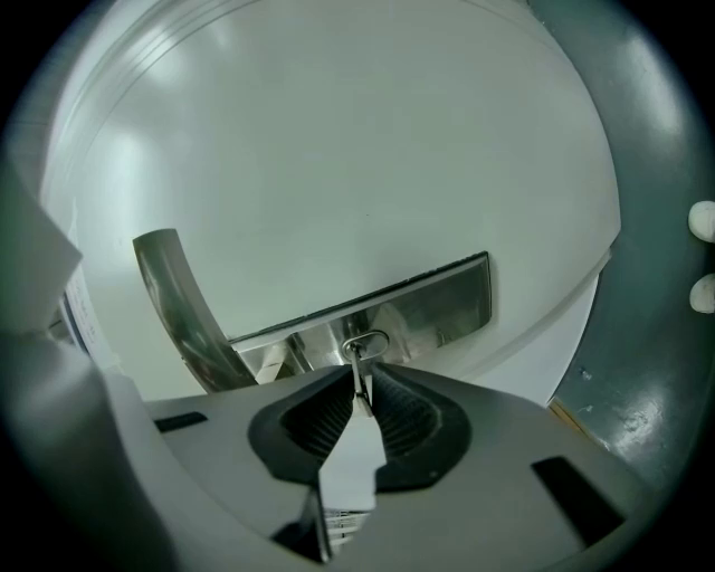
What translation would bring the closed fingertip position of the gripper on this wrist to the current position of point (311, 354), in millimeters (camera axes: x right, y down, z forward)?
(-35, 10, 34)

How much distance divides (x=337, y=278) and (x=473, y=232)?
0.130 meters

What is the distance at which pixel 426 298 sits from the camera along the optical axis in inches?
5.56

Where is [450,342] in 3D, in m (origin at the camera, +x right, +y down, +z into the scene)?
(0.095, 0.061, 0.158)

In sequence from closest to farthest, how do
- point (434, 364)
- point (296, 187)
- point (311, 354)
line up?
point (296, 187)
point (311, 354)
point (434, 364)

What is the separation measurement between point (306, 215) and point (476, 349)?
22.8 cm

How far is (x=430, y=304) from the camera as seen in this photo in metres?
0.143

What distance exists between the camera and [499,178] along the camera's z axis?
0.414 feet

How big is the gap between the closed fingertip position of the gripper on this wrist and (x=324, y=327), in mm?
40

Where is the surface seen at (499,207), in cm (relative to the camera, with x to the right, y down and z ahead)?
(14.2, -7.7, 13.4)

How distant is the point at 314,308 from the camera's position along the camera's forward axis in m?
0.140

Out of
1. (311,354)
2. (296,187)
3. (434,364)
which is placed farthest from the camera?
(434,364)

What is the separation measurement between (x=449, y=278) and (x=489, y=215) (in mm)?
78

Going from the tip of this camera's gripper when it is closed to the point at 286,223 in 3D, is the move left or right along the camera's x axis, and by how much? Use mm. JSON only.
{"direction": "left", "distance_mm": 49}

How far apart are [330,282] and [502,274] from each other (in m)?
0.179

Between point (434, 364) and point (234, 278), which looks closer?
point (234, 278)

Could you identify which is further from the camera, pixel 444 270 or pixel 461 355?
pixel 461 355

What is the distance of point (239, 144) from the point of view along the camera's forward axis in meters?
0.099

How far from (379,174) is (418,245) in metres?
0.065

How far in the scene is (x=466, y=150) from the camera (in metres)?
0.118

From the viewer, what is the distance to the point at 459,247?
13.9 centimetres

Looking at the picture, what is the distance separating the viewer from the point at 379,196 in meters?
0.124

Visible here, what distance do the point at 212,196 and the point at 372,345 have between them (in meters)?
0.191

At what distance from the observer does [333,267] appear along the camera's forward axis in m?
0.134

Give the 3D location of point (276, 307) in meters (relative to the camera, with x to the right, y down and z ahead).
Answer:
(-0.071, 0.021, 0.136)

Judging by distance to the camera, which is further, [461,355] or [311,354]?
[461,355]

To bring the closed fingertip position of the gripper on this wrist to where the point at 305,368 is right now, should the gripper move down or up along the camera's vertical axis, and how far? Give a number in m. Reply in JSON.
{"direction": "down", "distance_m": 0.025}
